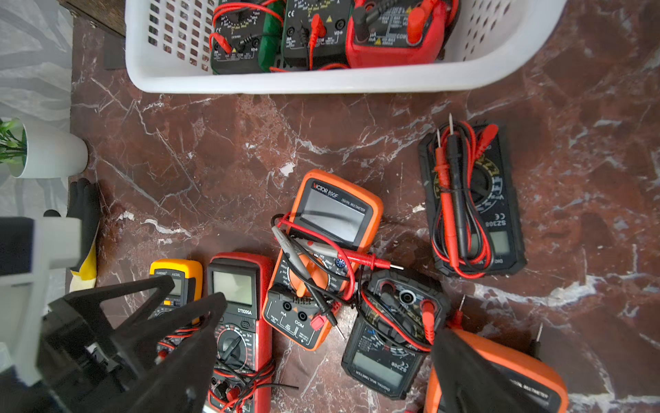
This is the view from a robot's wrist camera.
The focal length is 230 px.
<question>Would a person facing the camera need to reach to their left to get the basket @ <503, 30>?
a) no
b) yes</question>
<answer>b</answer>
<question>In image coordinates where y increases downward, which object has the smaller y value: the red meter @ <239, 273> or the orange multimeter @ <335, 208>?
a) the red meter
b) the orange multimeter</question>
<answer>b</answer>
<question>Suppose someone nudged the red meter @ <239, 273> farther from the gripper. In the camera's view, would it shift left or right?
a) left
b) right</question>
<answer>a</answer>
